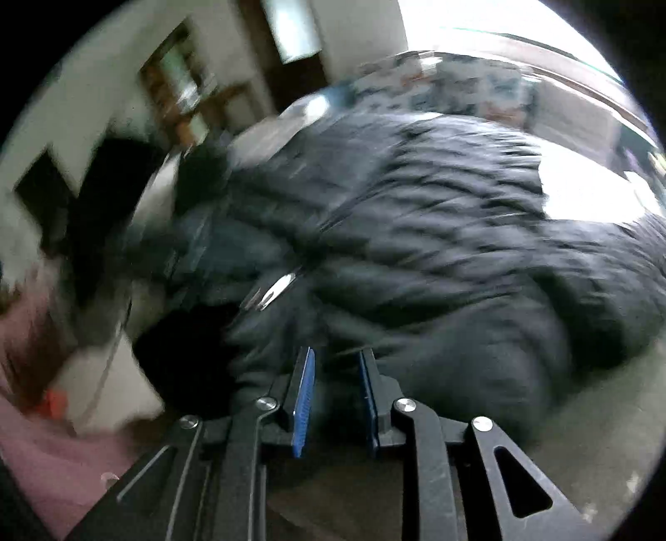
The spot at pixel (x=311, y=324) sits 188 millimetres from the camera.
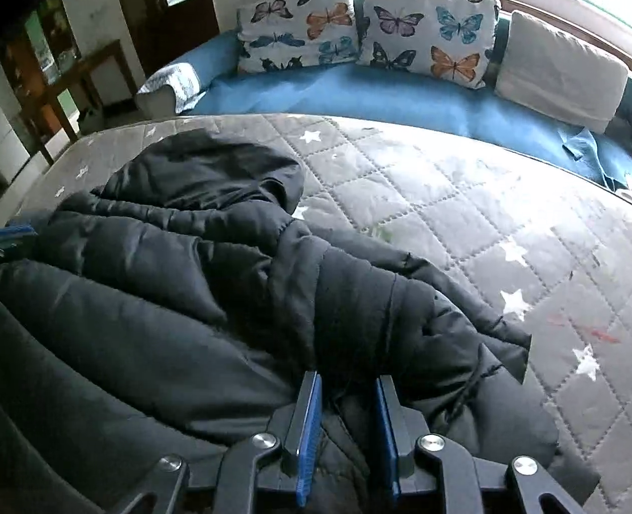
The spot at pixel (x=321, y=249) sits 146 millimetres from the camera.
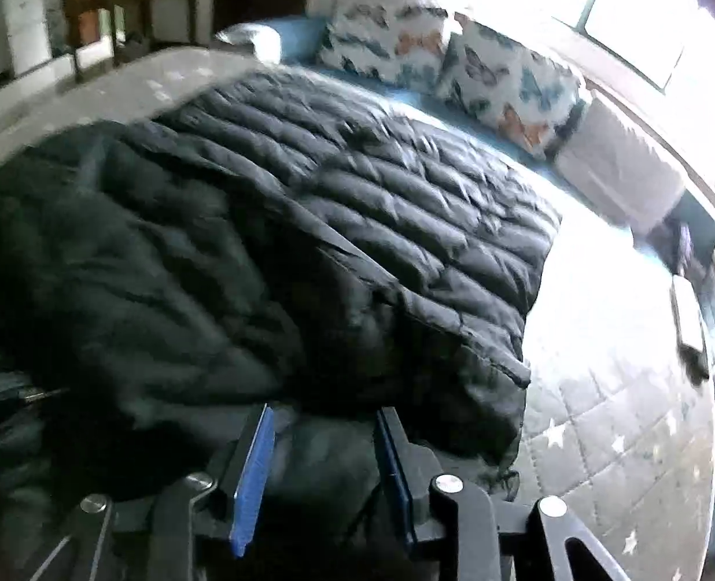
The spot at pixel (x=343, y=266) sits 179 millimetres from the camera.
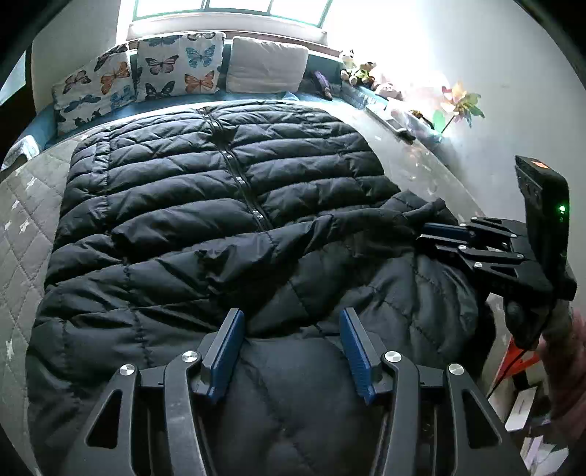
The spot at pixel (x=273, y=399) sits 91 millimetres from the camera.
